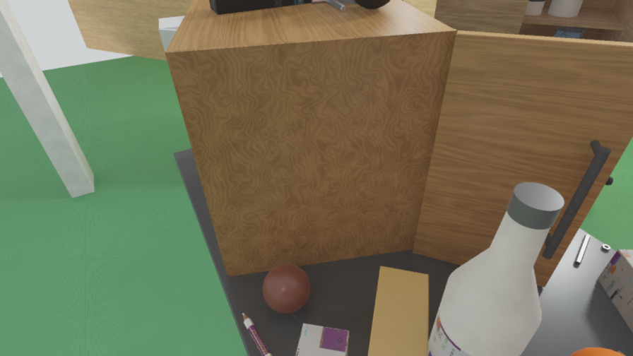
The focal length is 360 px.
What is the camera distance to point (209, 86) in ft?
1.24

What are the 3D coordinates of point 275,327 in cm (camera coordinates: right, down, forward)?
(-5.7, 20.6, 49.2)

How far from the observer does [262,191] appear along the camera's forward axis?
473mm

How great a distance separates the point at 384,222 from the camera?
0.55 m

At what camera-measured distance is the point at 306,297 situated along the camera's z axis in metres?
0.49

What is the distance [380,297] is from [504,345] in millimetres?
155

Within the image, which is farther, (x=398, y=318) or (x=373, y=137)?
(x=373, y=137)

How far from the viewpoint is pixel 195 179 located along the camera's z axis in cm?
76.9

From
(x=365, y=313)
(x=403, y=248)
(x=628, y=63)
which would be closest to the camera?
(x=628, y=63)

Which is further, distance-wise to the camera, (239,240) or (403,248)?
(403,248)

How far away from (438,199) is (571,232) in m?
0.17

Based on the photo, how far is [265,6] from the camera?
0.50 meters

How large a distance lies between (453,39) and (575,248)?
1.420 feet

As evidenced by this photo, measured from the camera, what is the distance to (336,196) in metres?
0.50

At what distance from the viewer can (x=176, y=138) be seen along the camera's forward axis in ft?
8.34

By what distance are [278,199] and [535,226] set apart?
1.041 feet

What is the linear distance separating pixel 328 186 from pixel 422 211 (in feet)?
0.50

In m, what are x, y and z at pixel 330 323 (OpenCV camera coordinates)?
(0.019, 0.202, 0.494)

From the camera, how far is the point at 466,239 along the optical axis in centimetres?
53.1

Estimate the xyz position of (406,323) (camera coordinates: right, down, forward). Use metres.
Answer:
(0.099, 0.160, 0.392)

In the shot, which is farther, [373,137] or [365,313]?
[365,313]

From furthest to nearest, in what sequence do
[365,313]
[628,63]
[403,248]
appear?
[403,248] > [365,313] > [628,63]

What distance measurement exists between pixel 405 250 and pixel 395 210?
97 millimetres
